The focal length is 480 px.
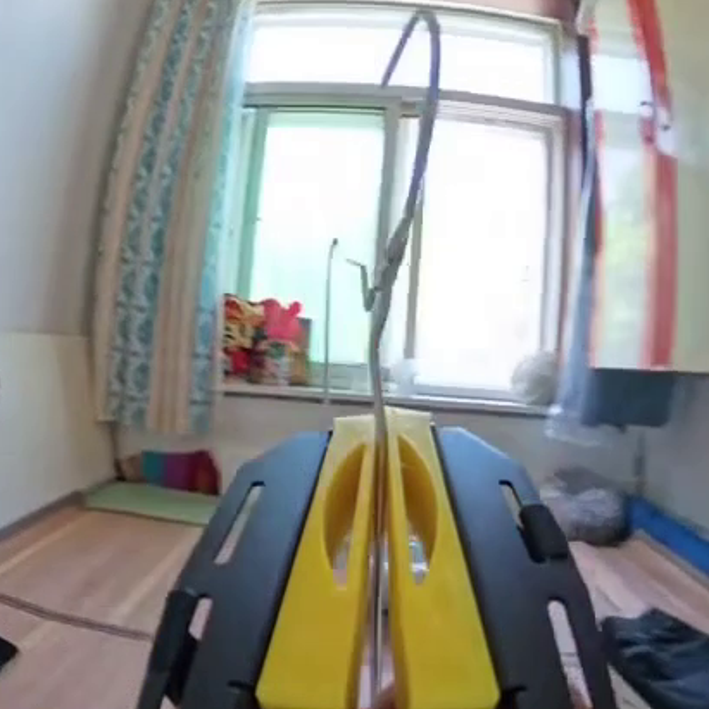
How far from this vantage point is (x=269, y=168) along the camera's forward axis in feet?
9.923

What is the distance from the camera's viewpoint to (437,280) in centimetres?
296.5

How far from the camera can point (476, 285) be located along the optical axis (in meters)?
2.949

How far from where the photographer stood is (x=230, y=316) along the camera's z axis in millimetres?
2945

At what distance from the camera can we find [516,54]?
9.195 feet

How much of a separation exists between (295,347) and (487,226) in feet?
4.621

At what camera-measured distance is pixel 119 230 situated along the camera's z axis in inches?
104.04

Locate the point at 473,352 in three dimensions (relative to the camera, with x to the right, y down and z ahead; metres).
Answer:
(0.733, -0.019, 2.949)

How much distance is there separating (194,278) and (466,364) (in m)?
1.695

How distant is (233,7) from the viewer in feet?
8.701

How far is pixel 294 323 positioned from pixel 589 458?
6.465ft

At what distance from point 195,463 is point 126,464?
48.5 cm

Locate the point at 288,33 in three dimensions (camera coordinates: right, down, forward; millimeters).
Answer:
(-464, -2178, 2926)

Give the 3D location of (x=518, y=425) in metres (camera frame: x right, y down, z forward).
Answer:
(0.950, 0.398, 2.692)

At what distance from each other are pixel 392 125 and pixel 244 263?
1276 millimetres

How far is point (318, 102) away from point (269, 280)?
1181 mm

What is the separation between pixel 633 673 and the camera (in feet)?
3.937

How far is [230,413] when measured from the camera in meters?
2.802
